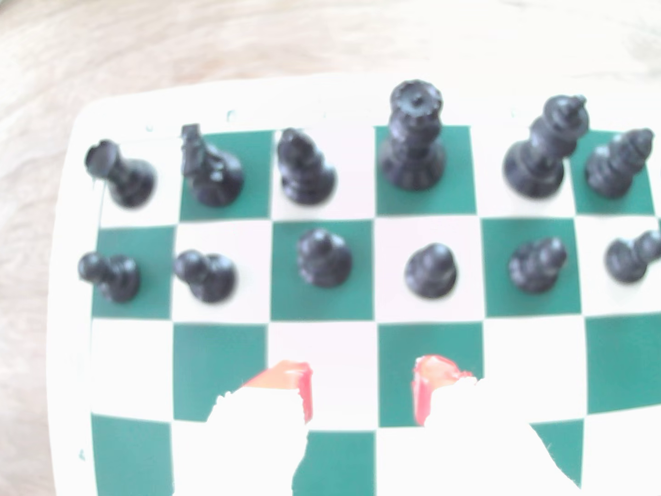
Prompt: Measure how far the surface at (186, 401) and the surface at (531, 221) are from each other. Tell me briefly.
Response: The distance is about 14.4 cm.

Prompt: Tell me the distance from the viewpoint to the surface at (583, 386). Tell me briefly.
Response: I'd estimate 18.1 cm.

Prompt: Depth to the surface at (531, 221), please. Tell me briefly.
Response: It's about 19.8 cm away.

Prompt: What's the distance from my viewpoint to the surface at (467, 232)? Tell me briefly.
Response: About 20.0 cm from the camera.

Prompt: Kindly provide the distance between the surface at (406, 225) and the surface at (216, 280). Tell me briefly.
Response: Around 7.1 cm.

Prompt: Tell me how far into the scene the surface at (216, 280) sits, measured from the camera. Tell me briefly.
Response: Its depth is about 19.6 cm.

